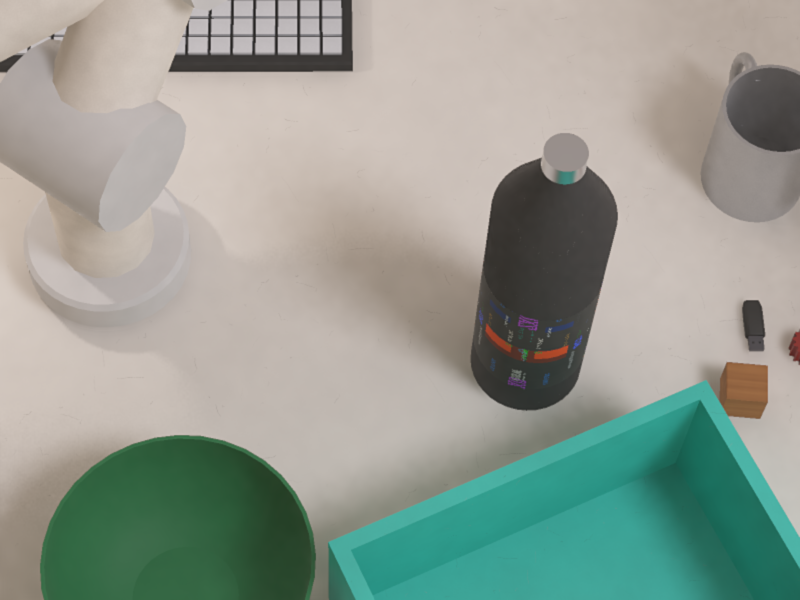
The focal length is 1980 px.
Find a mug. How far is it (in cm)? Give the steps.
Pixel: (764, 124)
Endpoints: (750, 54), (750, 221)
Size in pixels = 221 − 54 = 167 px
Real size ≈ 13.7 cm
Distance from the camera = focal length × real size ÷ size in pixels = 1980 × 13.7 ÷ 167 = 162.4 cm
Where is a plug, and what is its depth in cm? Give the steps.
Pixel: (753, 325)
Endpoints: (751, 300), (756, 350)
Size in pixels = √((756 − 751)² + (350 − 300)²) = 50 px
Real size ≈ 4.2 cm
Distance from the camera = focal length × real size ÷ size in pixels = 1980 × 4.2 ÷ 50 = 166.3 cm
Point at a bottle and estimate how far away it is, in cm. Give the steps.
Pixel: (542, 276)
Endpoints: (484, 256), (601, 286)
Size in pixels = √((601 − 484)² + (286 − 256)²) = 121 px
Real size ≈ 8.6 cm
Distance from the camera = focal length × real size ÷ size in pixels = 1980 × 8.6 ÷ 121 = 140.7 cm
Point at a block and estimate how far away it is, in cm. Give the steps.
Pixel: (744, 389)
Endpoints: (744, 363), (744, 417)
Size in pixels = 417 − 363 = 54 px
Real size ≈ 4.3 cm
Distance from the camera = focal length × real size ÷ size in pixels = 1980 × 4.3 ÷ 54 = 157.7 cm
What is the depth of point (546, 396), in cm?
152.8
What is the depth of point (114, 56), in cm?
136.9
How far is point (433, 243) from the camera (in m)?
1.614
